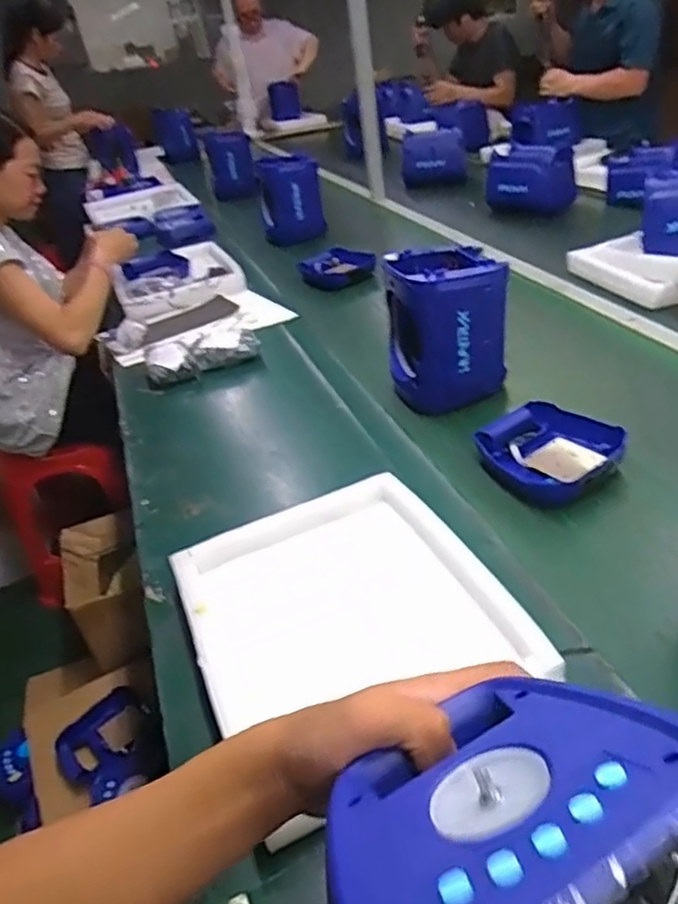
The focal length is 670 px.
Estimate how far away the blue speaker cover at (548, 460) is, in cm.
89.6
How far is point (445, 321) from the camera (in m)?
0.97
